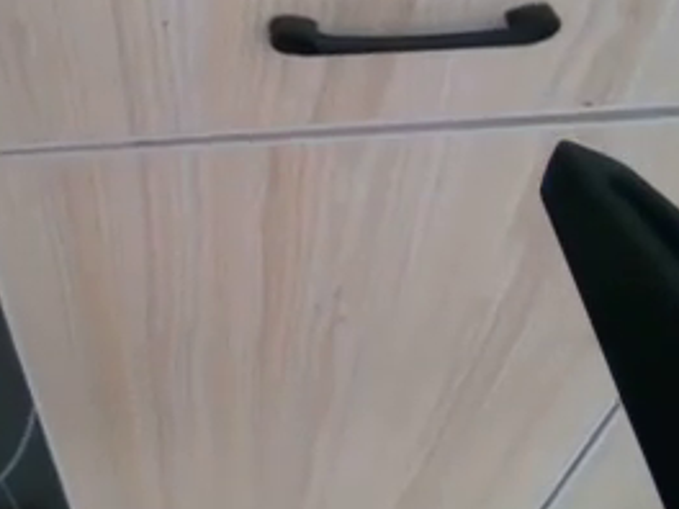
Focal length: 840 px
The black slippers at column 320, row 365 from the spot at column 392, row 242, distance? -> This photo doesn't show any black slippers.
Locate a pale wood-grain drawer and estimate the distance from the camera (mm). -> column 91, row 16, 364 millimetres
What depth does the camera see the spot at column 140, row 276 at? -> In this image, the depth of the spot at column 140, row 276 is roughly 552 millimetres.
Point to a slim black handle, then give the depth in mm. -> column 415, row 42, 409 millimetres
